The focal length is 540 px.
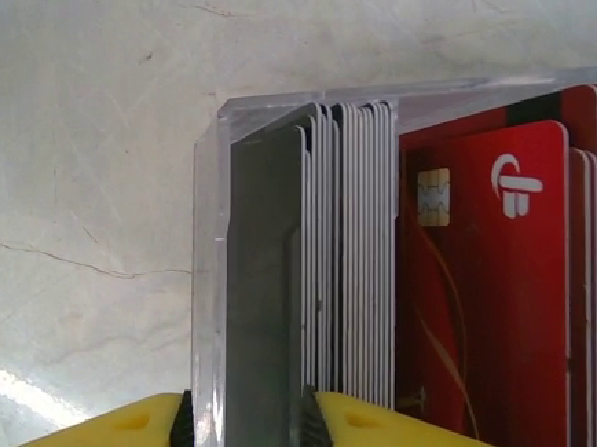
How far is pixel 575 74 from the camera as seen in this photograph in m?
0.148

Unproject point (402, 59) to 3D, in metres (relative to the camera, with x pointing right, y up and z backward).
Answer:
(0.028, 0.045, -0.151)

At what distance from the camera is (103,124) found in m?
0.158

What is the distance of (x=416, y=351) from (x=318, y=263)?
3.0 centimetres

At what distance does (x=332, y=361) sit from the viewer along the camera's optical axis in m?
0.094

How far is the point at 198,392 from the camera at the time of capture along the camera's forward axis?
0.505 feet

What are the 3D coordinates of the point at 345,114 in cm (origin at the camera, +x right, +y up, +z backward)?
(0.8, 1.9, -9.6)

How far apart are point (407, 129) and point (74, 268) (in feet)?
0.346

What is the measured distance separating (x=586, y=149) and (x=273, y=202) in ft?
0.167

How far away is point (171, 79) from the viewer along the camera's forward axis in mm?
157

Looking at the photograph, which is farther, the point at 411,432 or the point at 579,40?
the point at 579,40

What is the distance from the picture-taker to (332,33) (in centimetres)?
15.3

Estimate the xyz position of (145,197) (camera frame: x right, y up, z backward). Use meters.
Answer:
(-0.046, 0.008, -0.157)

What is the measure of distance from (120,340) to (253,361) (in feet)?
0.224

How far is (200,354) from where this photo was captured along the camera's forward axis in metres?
0.154

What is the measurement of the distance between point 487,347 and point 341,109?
0.155 ft

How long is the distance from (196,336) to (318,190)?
0.256 ft

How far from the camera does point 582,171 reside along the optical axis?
0.083m

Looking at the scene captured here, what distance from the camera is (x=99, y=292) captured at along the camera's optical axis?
0.157 meters

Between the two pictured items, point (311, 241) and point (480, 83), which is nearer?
point (311, 241)

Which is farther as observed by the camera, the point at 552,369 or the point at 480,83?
the point at 480,83
